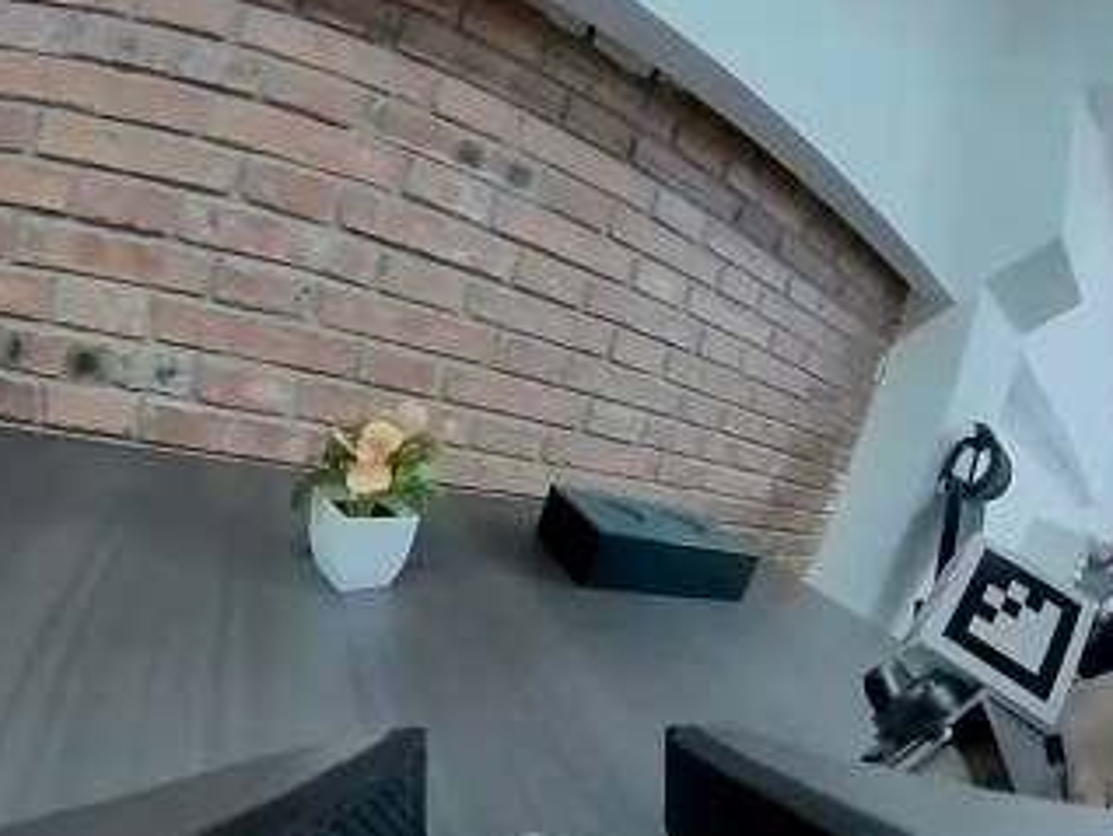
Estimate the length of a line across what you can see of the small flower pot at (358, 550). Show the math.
Actual span ≈ 7.5 cm
Opposite edges: (312, 540), (406, 554)
Span in the image = √((406 - 312)² + (554 - 540)²) = 95 px
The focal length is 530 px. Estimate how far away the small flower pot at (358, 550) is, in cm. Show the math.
Depth = focal length × actual span / span in the image = 530 × 7.5 / 95 = 41.8 cm
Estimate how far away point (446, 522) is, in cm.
61.5
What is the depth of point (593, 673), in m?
0.398
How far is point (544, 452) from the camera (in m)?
0.802
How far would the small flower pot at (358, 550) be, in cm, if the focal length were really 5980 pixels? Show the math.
Depth = focal length × actual span / span in the image = 5980 × 7.5 / 95 = 472.1 cm
